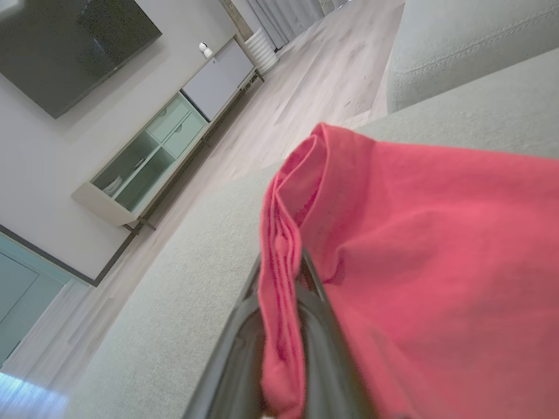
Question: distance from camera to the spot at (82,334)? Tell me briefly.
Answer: Looks like 150 cm.

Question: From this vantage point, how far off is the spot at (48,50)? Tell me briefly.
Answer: Around 188 cm.

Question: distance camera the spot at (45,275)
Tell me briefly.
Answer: Estimated at 236 cm.

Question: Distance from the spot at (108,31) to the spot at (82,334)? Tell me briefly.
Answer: ~213 cm

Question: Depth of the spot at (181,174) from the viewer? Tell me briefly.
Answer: It's 253 cm away.

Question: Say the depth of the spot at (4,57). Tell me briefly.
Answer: Close to 170 cm.

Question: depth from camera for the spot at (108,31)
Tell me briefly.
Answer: 219 cm or so.

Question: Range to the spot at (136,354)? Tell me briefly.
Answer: The depth is 32 cm.

